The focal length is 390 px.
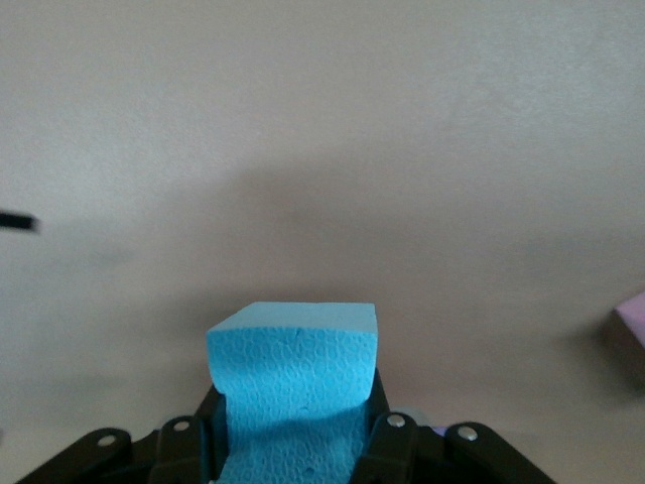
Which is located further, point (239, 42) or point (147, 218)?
point (147, 218)

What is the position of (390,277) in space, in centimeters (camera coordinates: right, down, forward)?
(4.5, 2.3, 26.6)

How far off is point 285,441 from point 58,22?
32.8 centimetres

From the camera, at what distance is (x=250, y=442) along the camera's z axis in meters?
0.13

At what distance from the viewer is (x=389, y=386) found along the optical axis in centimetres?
27.5

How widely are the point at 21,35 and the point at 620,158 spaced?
420mm

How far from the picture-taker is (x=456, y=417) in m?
0.27

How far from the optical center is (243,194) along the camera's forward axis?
0.28 m

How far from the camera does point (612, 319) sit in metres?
0.25

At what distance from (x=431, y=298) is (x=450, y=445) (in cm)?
16.4

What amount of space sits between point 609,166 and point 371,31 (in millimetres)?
169

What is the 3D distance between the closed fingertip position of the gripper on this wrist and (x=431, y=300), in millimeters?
131

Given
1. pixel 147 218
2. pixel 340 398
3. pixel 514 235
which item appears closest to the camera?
pixel 340 398

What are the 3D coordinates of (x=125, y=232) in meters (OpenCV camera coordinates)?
(-0.151, -0.009, 0.294)

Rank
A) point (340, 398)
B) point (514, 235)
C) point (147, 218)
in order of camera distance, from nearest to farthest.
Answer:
point (340, 398) < point (514, 235) < point (147, 218)

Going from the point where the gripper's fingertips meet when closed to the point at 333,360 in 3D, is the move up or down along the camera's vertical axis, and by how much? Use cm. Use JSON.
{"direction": "up", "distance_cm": 2.3}

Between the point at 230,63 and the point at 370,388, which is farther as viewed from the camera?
the point at 230,63

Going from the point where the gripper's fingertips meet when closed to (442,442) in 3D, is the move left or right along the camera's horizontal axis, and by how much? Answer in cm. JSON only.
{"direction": "right", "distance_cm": 4.5}

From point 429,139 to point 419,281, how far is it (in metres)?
0.09

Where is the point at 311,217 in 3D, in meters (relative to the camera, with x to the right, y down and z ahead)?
(-0.009, -0.018, 0.269)

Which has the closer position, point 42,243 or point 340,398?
point 340,398

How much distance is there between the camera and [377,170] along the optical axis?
25.8cm

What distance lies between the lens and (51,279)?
1.016 feet

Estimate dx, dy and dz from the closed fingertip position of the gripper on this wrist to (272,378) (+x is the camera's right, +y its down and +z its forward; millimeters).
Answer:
(-6, -16, -38)

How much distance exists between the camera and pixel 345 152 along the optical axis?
260mm

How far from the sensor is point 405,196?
0.843 ft

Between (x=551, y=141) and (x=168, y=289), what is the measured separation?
28.1 cm
